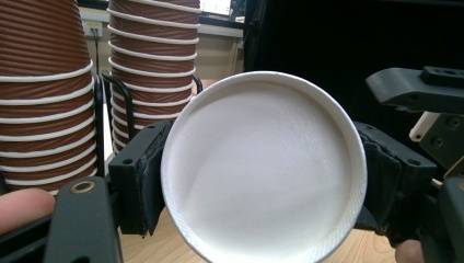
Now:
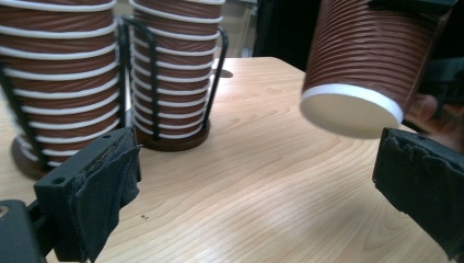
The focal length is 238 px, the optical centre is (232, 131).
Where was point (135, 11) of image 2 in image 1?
[113, 68]
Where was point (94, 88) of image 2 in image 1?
[70, 144]
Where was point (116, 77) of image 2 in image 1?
[93, 131]
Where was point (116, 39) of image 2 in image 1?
[93, 97]
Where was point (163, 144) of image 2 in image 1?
hidden
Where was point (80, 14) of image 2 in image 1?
[56, 81]
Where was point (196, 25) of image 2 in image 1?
[169, 79]
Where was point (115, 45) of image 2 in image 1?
[92, 102]
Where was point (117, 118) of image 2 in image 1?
[95, 168]
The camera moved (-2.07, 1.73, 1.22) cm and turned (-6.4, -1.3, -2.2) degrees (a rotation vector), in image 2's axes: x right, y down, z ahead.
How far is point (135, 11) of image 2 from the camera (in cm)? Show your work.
In image 1: (113, 68)
Lens distortion: small
Without the rotation = (113, 68) rotated by (6.4, 1.3, 2.2) degrees = (118, 35)
Disparity in y = 35 − 11 = 24 px
Pixels from centre = 35 − 131 = -96 px
Depth = (focal length × move down − pixels from centre × move ahead) / disparity = (238 × 1.73 − (-96) × 1.22) / 24 = (411.74 − (-117.12)) / 24 = 528.86 / 24 = 22.0 cm
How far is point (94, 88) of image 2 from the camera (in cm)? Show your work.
In image 1: (70, 144)
Lens distortion: small
Without the rotation = (70, 144) rotated by (6.4, 1.3, 2.2) degrees = (78, 111)
Disparity in y = 111 − 88 = 23 px
Pixels from centre = 111 − 131 = -20 px
Depth = (focal length × move down − pixels from centre × move ahead) / disparity = (238 × 1.73 − (-20) × 1.22) / 23 = (411.74 − (-24.4)) / 23 = 436.14 / 23 = 19.0 cm
